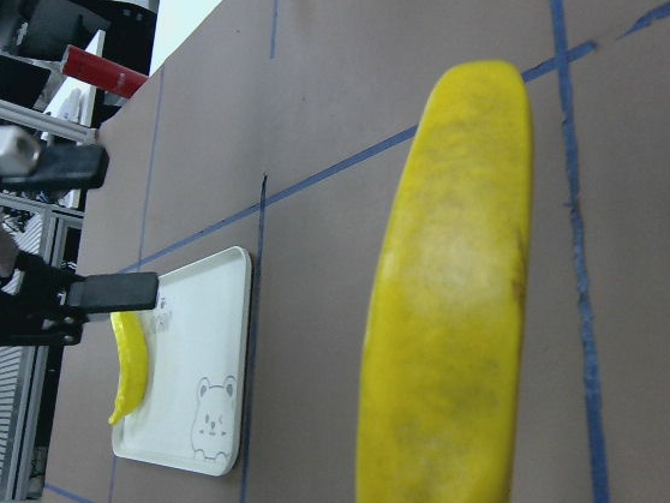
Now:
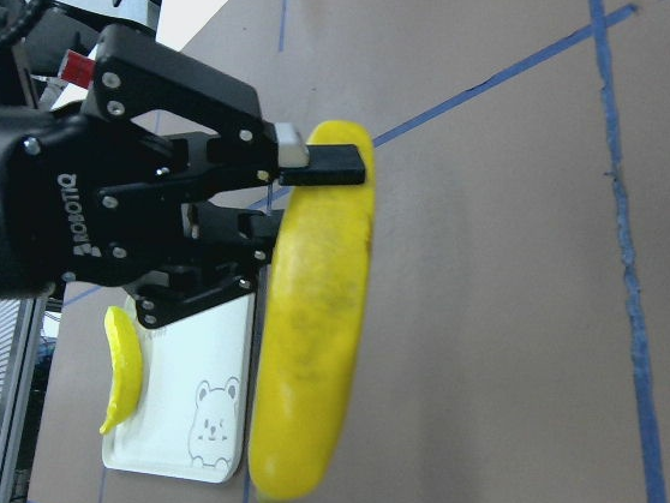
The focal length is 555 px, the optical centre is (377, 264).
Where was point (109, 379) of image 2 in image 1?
[117, 372]
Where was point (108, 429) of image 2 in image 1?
[117, 419]
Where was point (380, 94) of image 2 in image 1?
[364, 109]
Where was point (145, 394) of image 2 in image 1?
[151, 387]
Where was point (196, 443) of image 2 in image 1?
[198, 437]
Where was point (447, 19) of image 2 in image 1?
[426, 39]
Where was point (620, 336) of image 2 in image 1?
[573, 359]
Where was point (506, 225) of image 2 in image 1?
hidden
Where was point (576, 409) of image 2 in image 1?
[534, 425]
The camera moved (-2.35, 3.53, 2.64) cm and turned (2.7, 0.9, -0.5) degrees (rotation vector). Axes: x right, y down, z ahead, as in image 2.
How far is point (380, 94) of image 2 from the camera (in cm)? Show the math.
Match in image 1: (364, 109)
Lens distortion: small
With the camera's turn undone = (364, 109) rotated by (-2.7, -0.9, 0.5) degrees = (357, 137)
Parallax in y = 137 − 94 = 43 px
Pixels from centre = 137 − 264 = -127 px
Depth = (focal length × move down − pixels from centre × move ahead) / parallax = (555 × 3.53 − (-127) × 2.64) / 43 = (1959.15 − (-335.28)) / 43 = 2294.43 / 43 = 53.4 cm
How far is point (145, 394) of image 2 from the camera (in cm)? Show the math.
Match in image 1: (151, 387)
Lens distortion: small
With the camera's turn undone = (151, 387) rotated by (-2.7, -0.9, 0.5) degrees = (137, 414)
Parallax in y = 414 − 394 = 20 px
Pixels from centre = 414 − 264 = 150 px
Depth = (focal length × move down − pixels from centre × move ahead) / parallax = (555 × 3.53 − 150 × 2.64) / 20 = (1959.15 − 396) / 20 = 1563.15 / 20 = 78.2 cm
